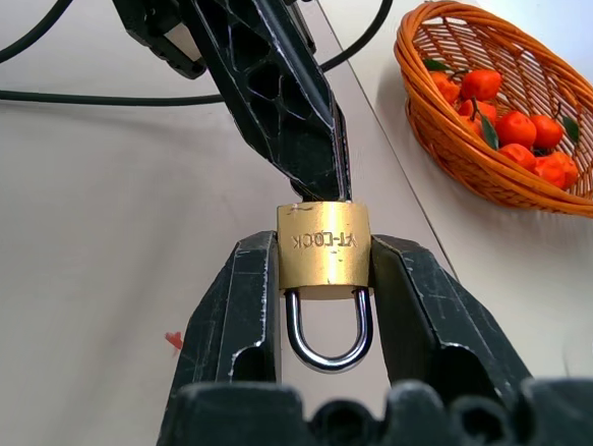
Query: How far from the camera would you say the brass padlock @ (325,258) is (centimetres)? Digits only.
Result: 9.5
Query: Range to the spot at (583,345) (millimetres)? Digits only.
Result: 326
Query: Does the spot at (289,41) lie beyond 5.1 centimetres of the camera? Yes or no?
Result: Yes.
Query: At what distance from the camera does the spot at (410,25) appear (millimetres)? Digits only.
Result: 377
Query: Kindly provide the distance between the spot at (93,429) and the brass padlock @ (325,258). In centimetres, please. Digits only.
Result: 14.5
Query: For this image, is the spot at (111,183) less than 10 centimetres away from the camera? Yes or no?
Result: No.
